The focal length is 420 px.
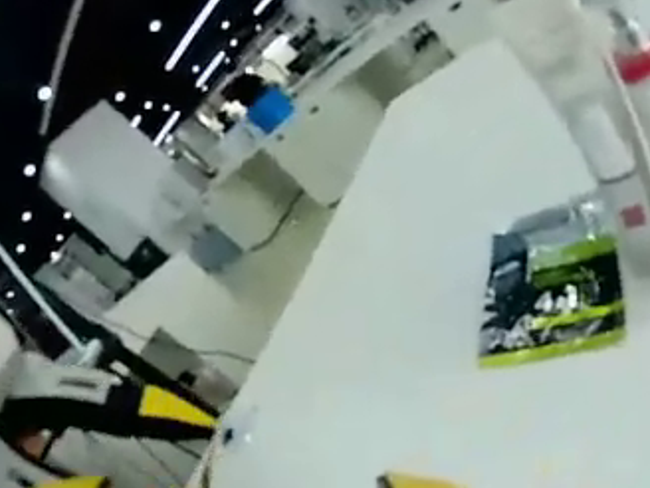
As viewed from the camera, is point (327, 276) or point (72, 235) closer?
point (327, 276)

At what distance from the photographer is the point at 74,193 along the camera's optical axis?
381.0cm

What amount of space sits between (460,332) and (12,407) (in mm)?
325

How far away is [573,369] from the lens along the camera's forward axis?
0.727 feet

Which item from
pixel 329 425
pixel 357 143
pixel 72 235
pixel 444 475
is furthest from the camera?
pixel 72 235

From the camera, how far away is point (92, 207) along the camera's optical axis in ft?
12.728

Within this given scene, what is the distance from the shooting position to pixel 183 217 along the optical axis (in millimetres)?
4105

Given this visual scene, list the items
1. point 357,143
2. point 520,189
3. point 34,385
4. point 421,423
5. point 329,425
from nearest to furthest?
point 34,385 < point 421,423 < point 329,425 < point 520,189 < point 357,143

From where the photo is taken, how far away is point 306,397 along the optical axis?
41.2 cm

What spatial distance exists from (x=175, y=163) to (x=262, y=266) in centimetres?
153.0

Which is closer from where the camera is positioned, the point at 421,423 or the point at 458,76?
the point at 421,423

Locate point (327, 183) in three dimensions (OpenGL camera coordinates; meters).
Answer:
(0.029, 0.441, -3.023)

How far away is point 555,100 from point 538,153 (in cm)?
23.1

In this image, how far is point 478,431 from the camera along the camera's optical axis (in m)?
0.242

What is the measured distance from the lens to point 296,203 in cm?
388.6

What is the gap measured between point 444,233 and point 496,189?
78 millimetres

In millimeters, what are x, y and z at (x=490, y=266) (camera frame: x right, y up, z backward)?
(151, -17, -355)

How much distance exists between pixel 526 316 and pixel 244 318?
2.014m

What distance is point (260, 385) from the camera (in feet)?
1.619

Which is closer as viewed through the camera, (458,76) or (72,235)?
(458,76)

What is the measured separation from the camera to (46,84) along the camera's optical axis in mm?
3114

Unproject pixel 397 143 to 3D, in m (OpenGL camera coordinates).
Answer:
(0.146, 0.198, -0.798)

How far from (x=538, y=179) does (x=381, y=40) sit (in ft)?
8.284
